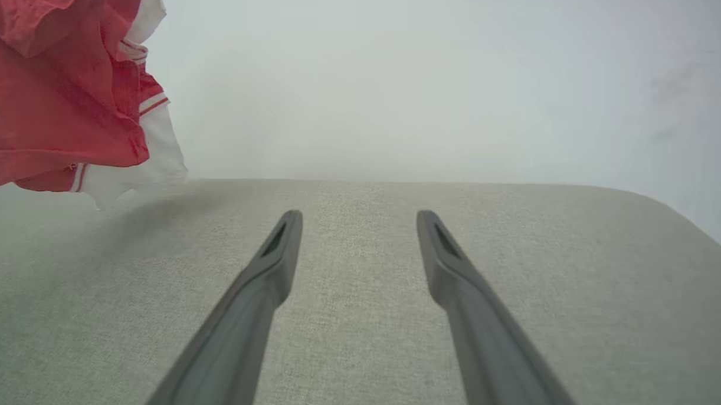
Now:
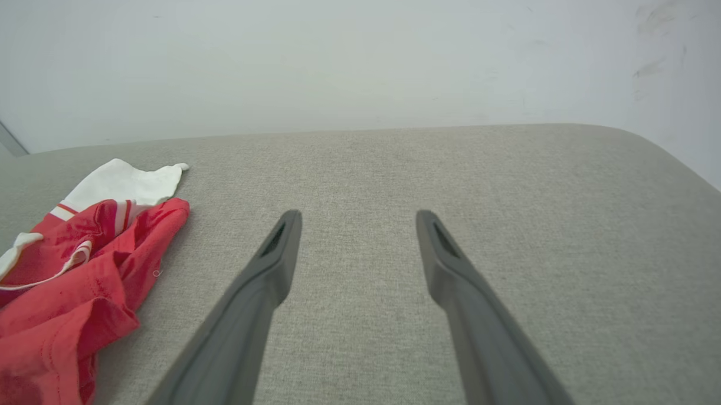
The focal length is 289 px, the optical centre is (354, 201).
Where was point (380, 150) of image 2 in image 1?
[406, 205]
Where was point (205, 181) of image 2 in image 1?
[239, 226]
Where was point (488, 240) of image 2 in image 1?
[513, 306]
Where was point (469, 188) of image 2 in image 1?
[493, 249]
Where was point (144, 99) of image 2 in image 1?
[183, 139]
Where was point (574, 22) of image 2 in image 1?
[591, 90]
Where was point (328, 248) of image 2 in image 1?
[358, 303]
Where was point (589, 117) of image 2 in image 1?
[607, 177]
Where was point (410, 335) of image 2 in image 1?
[438, 401]
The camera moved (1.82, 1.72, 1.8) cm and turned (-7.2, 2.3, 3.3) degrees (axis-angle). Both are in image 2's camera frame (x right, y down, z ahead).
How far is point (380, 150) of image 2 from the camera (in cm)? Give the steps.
Same point in image 1: (406, 205)
Lens distortion: small
Without the rotation = (406, 205) rotated by (7.2, -2.3, -3.3) degrees = (394, 166)
Disparity in y = 166 - 150 = 16 px
Pixels from centre = 166 - 201 = -35 px
Depth = (focal length × move down - pixels from centre × move ahead) / disparity = (289 × 1.72 - (-35) × 1.8) / 16 = (497.08 - (-63)) / 16 = 560.08 / 16 = 35.0 cm
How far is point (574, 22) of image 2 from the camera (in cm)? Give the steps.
Same point in image 1: (591, 90)
Lens distortion: too large to triangulate
Depth by eye ≈ 44.2 cm
